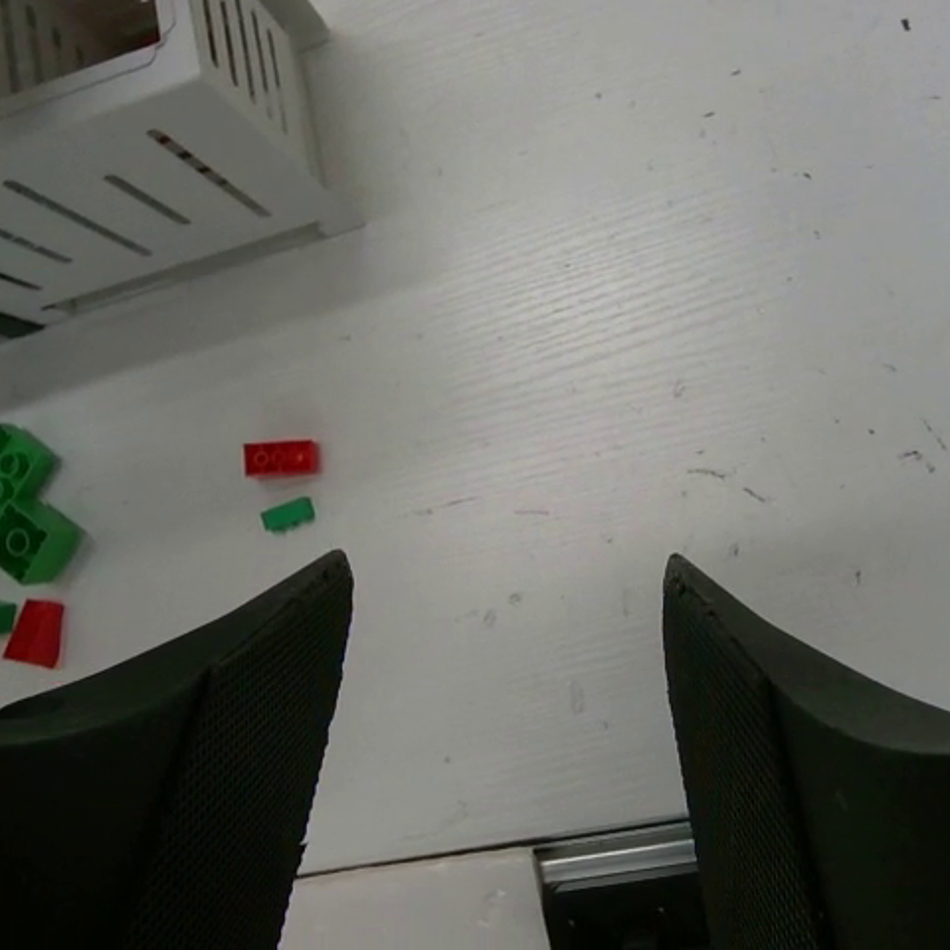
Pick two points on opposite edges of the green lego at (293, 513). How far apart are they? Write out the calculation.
Real span ≈ 2.7 cm
Edge pixels: (264, 525), (314, 506)
Apparent span = √((314 − 264)² + (525 − 506)²) = 53 px
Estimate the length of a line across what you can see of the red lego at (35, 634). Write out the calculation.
Real span ≈ 3.0 cm
Edge pixels: (30, 662), (43, 602)
Apparent span = √((43 − 30)² + (662 − 602)²) = 61 px
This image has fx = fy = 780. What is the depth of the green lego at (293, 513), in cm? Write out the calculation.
Depth = focal length × real span ÷ apparent span = 780 × 2.7 ÷ 53 = 39.7 cm
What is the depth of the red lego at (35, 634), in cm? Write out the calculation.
Depth = focal length × real span ÷ apparent span = 780 × 3.0 ÷ 61 = 38.4 cm
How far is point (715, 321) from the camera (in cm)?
34.3
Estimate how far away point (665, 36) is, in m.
0.353
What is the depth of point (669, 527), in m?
0.344
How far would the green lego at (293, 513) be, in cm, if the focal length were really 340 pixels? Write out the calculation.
Depth = focal length × real span ÷ apparent span = 340 × 2.7 ÷ 53 = 17.3 cm
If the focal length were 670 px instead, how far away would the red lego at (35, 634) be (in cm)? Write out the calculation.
Depth = focal length × real span ÷ apparent span = 670 × 3.0 ÷ 61 = 33.0 cm
